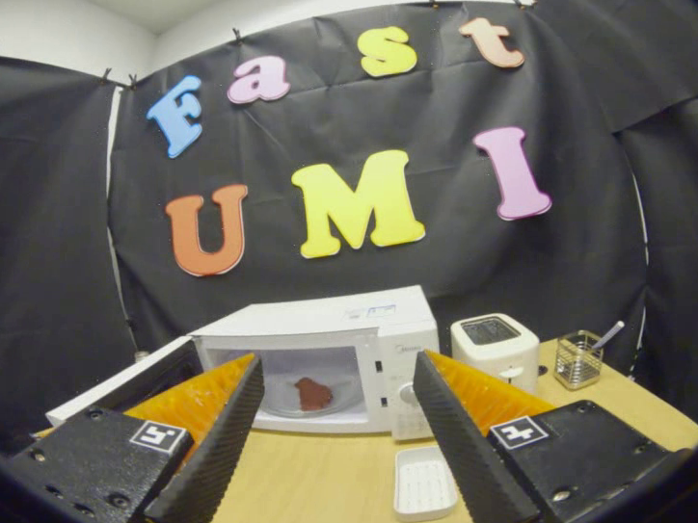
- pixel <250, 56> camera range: 91.6 centimetres
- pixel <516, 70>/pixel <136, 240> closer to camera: pixel <516, 70>
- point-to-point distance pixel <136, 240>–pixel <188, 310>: 37.9 centimetres
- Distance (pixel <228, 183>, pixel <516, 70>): 110.9 centimetres
